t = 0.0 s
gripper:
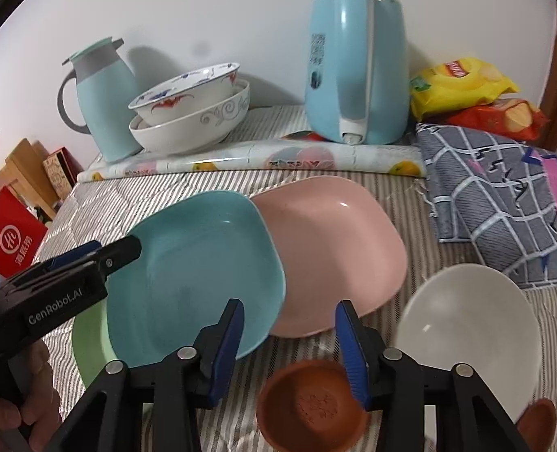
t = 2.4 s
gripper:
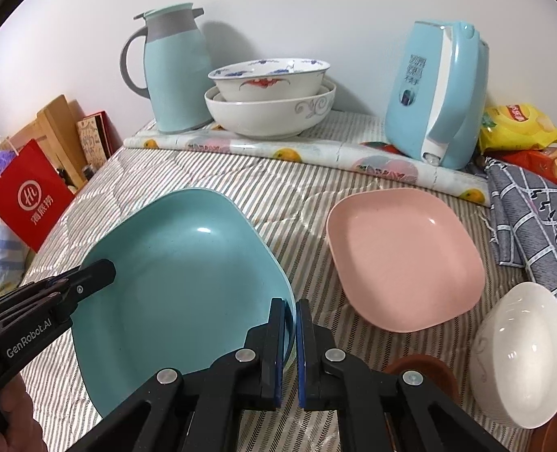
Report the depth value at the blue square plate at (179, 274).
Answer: 159 mm.
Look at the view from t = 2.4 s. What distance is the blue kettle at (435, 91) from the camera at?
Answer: 222 mm.
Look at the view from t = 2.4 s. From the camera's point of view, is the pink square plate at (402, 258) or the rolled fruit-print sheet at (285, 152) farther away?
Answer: The rolled fruit-print sheet.
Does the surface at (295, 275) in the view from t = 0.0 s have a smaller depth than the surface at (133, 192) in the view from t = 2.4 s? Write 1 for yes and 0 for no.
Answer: 1
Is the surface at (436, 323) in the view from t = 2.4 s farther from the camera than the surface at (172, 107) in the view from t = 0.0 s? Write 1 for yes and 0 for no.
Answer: 0
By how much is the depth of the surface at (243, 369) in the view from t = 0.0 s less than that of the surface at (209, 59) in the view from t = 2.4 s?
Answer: 188 mm.
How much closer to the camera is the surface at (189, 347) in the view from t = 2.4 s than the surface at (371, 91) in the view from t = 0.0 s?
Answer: 100 mm.
